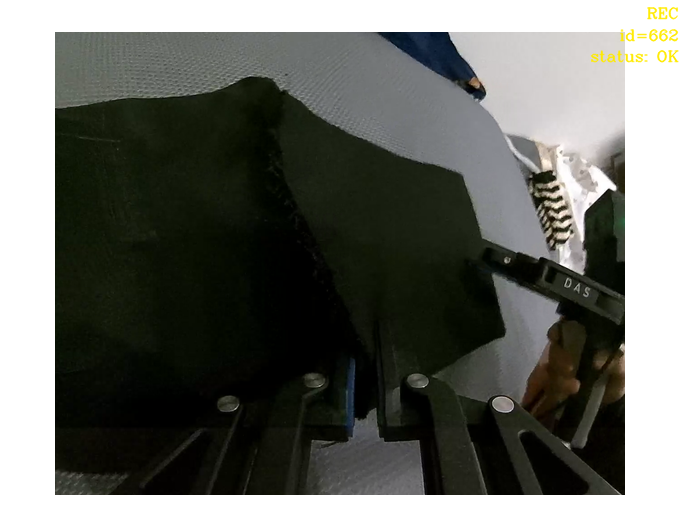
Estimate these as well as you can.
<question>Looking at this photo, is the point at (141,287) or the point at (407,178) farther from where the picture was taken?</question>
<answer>point at (407,178)</answer>
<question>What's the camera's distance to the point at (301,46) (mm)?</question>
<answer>247</answer>
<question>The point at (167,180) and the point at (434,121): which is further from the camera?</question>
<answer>point at (434,121)</answer>
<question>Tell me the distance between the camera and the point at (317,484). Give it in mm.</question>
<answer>133</answer>
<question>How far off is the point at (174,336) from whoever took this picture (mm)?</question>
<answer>109</answer>
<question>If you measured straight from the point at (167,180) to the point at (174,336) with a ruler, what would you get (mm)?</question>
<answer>80</answer>
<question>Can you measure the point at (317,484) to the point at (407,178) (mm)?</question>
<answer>268</answer>
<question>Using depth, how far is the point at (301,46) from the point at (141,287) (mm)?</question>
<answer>301</answer>
